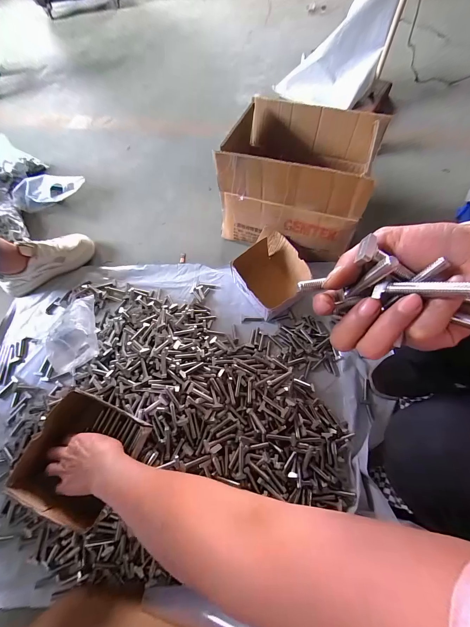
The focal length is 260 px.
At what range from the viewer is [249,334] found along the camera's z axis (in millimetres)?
637

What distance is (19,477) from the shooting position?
14.09 inches

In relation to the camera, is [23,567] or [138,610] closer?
[138,610]

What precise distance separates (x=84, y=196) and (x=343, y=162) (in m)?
0.841

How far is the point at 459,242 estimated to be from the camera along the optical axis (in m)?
0.162

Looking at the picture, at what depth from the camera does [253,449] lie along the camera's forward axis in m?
0.478

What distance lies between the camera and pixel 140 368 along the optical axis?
0.546m

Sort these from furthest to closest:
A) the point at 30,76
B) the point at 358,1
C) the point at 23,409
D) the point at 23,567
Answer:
the point at 30,76
the point at 358,1
the point at 23,409
the point at 23,567

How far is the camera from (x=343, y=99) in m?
1.148

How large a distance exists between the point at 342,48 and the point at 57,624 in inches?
64.79

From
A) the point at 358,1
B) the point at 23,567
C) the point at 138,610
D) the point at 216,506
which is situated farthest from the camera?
the point at 358,1

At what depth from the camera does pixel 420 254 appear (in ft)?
0.562

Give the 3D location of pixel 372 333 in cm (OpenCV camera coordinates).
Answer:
(8.9, 1.3, 16.7)

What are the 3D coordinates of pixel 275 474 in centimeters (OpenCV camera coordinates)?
(7.0, 27.8, 44.6)

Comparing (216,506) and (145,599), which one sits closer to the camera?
(216,506)

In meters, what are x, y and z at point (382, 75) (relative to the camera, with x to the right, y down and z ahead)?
(0.588, -0.948, 1.024)

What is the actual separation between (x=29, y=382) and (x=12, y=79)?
1772 millimetres

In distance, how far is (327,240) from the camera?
0.633m

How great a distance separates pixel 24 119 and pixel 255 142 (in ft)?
4.624

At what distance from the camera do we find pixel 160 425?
1.582 feet

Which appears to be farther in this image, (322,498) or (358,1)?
(358,1)

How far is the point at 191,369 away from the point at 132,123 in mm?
1218

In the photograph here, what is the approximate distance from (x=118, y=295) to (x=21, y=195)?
562 mm
